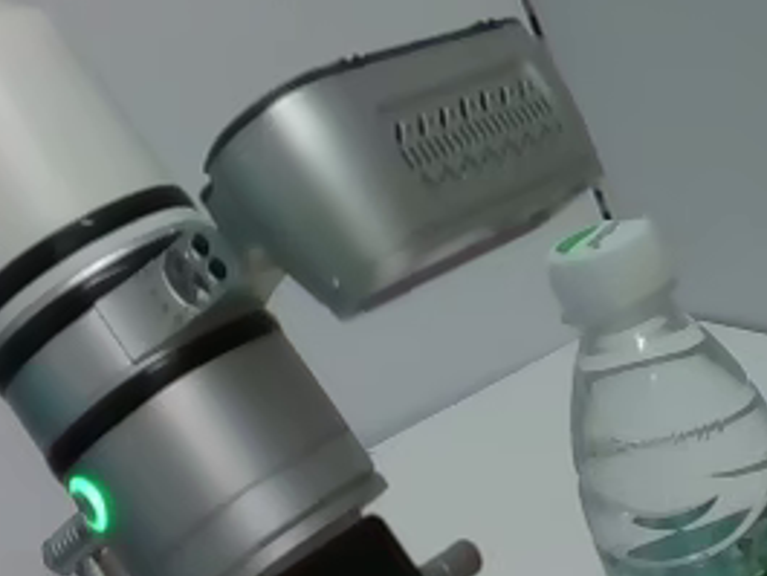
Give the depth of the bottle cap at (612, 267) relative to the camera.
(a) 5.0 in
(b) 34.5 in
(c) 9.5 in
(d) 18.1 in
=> d
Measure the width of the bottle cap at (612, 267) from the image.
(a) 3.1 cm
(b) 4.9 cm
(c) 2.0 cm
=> a
